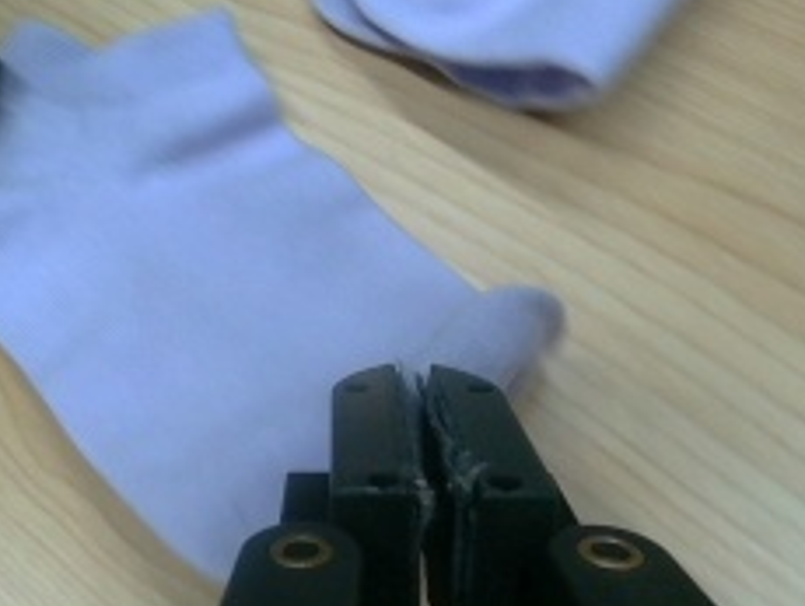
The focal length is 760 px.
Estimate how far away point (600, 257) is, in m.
0.16
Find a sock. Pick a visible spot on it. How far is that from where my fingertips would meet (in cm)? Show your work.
Where the fingertips would meet: at (394, 457), depth ≈ 11.2 cm
Sock: at (173, 260), depth ≈ 16.7 cm
Ahead = object depth - fingertip depth = 16.7 - 11.2 = 5.5 cm
Right of the fingertips ≈ -4.4 cm
Down from the fingertips ≈ -3.9 cm
Total distance = sqrt(ahead^2 + right^2 + down^2) = sqrt(5.5^2 + (-4.4)^2 + (-3.9)^2) = 8.1 cm
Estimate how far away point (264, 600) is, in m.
0.07
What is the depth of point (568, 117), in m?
0.18
